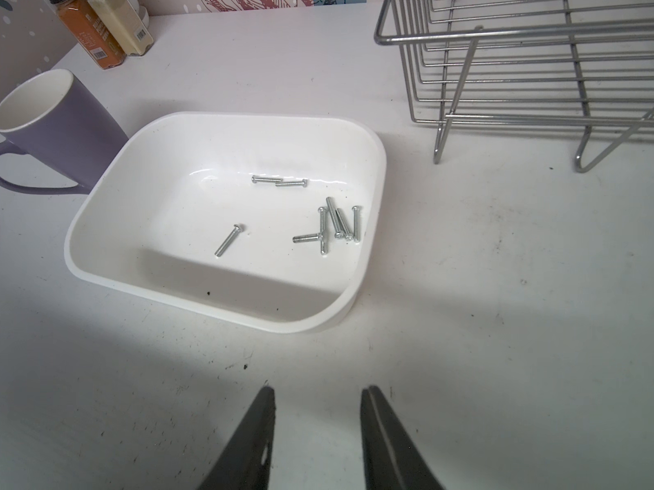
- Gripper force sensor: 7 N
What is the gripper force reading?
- The gripper force reading is 7 N.
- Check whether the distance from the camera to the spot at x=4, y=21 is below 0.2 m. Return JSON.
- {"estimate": false}
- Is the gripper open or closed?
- It is open
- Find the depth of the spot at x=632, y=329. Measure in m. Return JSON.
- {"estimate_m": 0.187}
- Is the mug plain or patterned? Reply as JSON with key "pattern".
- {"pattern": "plain"}
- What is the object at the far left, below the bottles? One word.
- Mug
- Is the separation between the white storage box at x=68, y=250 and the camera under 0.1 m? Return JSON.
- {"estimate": false}
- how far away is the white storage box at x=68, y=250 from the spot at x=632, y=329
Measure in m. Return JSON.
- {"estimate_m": 0.401}
